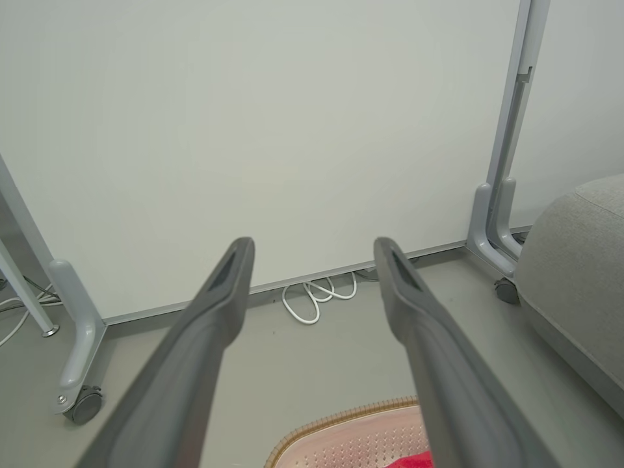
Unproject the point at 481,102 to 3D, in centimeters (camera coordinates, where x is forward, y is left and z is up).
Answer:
(65.5, -36.3, 28.3)

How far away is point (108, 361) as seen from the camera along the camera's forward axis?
0.711 m

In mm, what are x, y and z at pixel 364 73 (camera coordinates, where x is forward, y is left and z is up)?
(574, -97, 298)

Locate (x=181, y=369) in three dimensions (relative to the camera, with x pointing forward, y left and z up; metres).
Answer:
(0.066, 0.027, -0.028)

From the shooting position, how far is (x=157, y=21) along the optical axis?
469 millimetres

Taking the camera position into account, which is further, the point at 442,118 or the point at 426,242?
the point at 426,242

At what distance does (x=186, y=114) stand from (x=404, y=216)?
20.21 inches

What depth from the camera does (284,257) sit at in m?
0.738

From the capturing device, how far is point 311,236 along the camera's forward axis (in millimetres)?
726

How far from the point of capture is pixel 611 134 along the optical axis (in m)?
0.787

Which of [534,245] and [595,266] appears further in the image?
[534,245]

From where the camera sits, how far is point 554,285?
1.721ft

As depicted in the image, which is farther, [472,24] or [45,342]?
[45,342]

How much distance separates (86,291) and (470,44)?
92.1 cm

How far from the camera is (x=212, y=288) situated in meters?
0.086

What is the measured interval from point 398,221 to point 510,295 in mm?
323

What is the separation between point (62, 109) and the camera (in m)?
0.498

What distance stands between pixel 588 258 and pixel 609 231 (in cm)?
4.9

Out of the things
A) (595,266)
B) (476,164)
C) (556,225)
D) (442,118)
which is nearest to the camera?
(595,266)

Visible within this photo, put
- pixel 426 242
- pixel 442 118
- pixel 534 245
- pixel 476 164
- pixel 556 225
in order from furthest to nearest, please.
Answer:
pixel 426 242 → pixel 476 164 → pixel 442 118 → pixel 534 245 → pixel 556 225

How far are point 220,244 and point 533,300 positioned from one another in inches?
24.70

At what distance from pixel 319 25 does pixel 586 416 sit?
0.810m

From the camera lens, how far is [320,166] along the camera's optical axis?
0.645 m
